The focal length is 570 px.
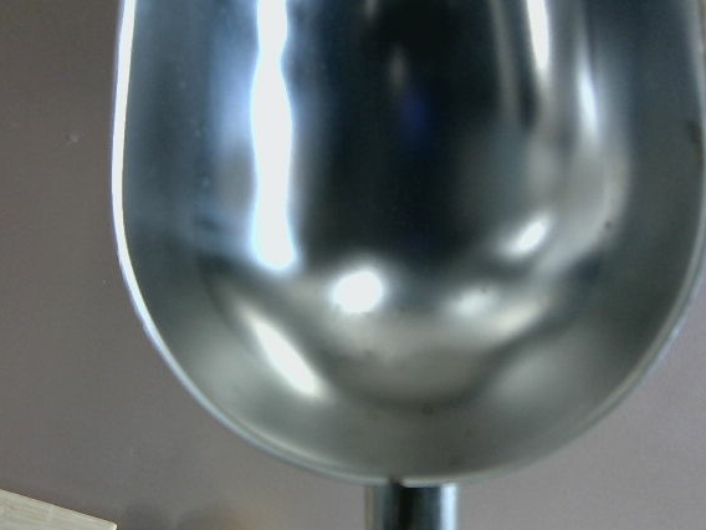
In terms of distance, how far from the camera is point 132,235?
153 mm

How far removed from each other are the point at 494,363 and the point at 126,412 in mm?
343

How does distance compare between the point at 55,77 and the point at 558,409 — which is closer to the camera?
the point at 558,409

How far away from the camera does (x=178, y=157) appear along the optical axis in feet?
0.509

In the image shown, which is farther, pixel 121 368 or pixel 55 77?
pixel 121 368

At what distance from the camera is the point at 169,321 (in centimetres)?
15.0

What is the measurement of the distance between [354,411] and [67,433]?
360 mm

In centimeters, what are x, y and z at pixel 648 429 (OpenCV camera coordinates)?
(24.1, 13.4, 47.0)

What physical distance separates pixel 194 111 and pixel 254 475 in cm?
35.9

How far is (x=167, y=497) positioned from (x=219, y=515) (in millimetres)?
44

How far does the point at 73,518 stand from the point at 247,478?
0.133 meters

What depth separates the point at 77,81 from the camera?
1.126 ft

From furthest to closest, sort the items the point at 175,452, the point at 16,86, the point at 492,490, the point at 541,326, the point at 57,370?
the point at 492,490 → the point at 175,452 → the point at 57,370 → the point at 16,86 → the point at 541,326

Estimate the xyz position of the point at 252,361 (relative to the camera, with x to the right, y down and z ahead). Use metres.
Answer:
(-0.025, 0.025, 0.147)

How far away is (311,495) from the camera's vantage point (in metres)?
0.460

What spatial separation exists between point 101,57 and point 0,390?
0.241 metres

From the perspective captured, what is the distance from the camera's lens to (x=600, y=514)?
0.495 metres

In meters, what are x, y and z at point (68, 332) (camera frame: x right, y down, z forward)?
(-0.195, 0.047, 0.395)

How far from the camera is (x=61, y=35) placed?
1.096 ft

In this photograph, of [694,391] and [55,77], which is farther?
[694,391]

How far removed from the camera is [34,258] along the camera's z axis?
37.5 cm

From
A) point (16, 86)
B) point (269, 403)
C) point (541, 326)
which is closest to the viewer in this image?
point (269, 403)

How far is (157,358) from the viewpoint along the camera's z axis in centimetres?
40.8
